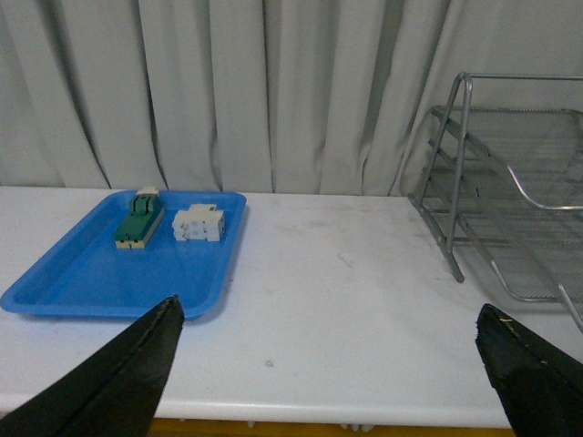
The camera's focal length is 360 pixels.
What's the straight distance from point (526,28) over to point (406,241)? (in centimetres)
about 38.8 cm

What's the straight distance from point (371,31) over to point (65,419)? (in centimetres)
about 63.8 cm

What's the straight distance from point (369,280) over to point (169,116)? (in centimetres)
about 45.6 cm

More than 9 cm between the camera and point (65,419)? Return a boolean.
false

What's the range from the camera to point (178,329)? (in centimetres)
about 9.9 cm

